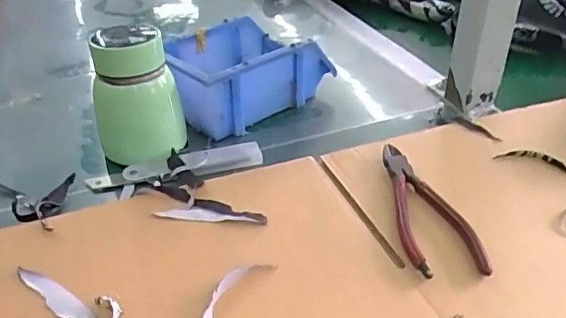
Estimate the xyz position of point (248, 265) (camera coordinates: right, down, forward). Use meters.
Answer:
(-0.025, 0.077, 0.379)

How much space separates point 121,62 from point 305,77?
0.682 ft

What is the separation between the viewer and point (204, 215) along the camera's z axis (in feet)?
1.407

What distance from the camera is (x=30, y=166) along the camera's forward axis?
51.5 centimetres

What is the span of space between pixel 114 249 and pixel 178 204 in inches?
2.51

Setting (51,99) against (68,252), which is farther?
(51,99)

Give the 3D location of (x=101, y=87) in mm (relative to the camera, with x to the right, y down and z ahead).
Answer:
(-166, -65, 482)

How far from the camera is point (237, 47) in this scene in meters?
0.653

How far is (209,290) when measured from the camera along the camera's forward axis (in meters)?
0.360

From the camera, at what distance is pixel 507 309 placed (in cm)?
34.9

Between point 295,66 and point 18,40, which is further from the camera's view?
point 18,40

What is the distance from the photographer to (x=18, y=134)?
568 millimetres

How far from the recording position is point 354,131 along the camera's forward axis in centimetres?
55.7

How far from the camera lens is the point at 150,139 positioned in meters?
0.567

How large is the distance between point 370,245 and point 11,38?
2.628ft

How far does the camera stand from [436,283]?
36.8 centimetres

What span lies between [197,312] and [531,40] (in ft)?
1.987

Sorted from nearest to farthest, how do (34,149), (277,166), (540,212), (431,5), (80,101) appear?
(540,212) → (277,166) → (34,149) → (80,101) → (431,5)

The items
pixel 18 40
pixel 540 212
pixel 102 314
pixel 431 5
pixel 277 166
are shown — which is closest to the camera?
pixel 102 314

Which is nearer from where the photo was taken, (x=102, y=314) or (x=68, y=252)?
(x=102, y=314)

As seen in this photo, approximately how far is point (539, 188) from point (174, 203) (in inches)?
12.19

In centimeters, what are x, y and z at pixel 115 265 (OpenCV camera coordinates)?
(-12.1, 7.7, 38.3)

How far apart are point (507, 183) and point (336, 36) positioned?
1.265 ft
